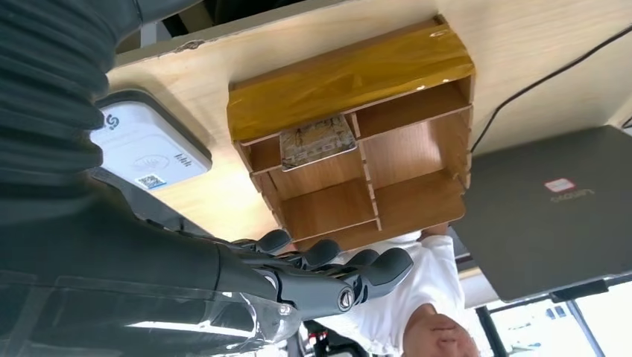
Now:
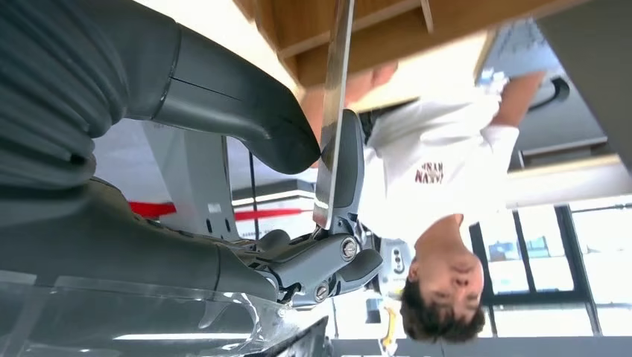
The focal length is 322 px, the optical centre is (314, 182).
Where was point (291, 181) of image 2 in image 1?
hidden
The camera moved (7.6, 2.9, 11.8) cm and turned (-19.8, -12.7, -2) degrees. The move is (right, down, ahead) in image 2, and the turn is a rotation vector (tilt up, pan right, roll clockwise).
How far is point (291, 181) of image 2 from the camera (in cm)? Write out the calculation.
Same point in image 1: hidden, so can't triangulate
Estimated depth: about 539.9 cm
